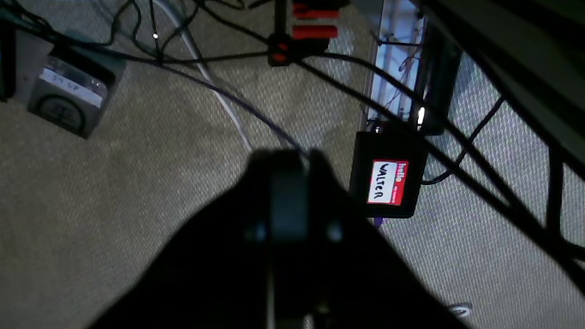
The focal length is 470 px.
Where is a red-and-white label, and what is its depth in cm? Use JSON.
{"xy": [386, 183], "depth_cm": 66.0}
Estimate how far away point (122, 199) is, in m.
0.789
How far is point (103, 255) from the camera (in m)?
0.856
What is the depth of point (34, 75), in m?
0.669
